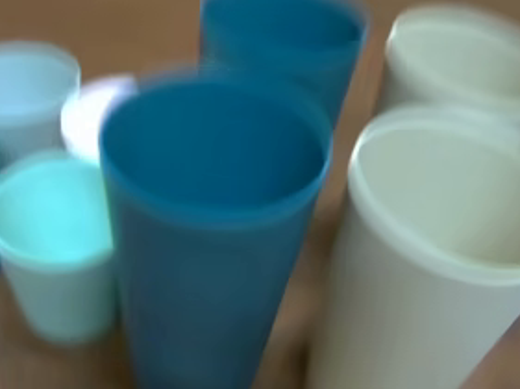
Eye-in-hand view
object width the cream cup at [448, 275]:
7.6 cm
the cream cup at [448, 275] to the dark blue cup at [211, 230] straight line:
8.3 cm
